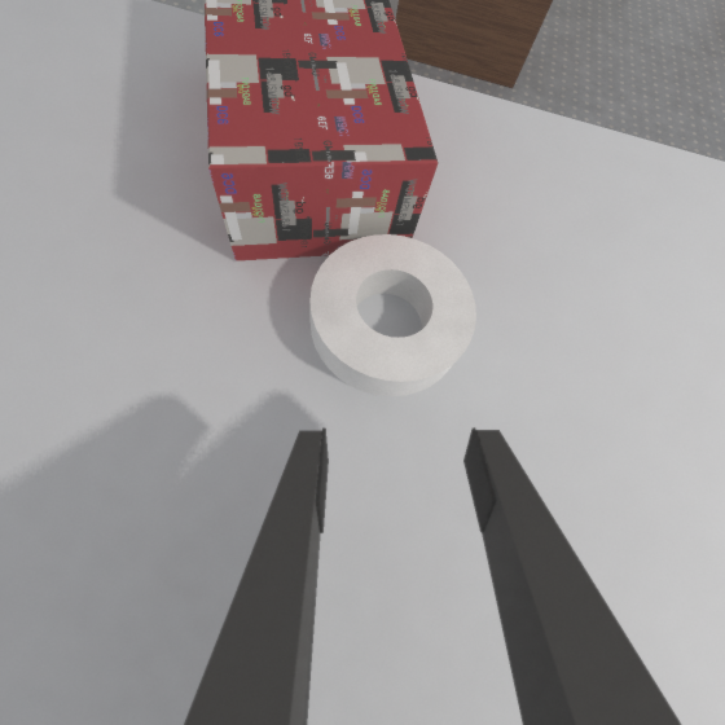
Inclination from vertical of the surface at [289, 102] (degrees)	90
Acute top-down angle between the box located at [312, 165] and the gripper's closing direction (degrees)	81
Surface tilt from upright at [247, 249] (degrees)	0
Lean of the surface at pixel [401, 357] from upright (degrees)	90
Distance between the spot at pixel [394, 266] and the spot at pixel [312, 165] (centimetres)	5.1
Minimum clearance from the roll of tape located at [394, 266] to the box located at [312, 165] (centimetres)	0.4
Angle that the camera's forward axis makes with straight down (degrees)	23
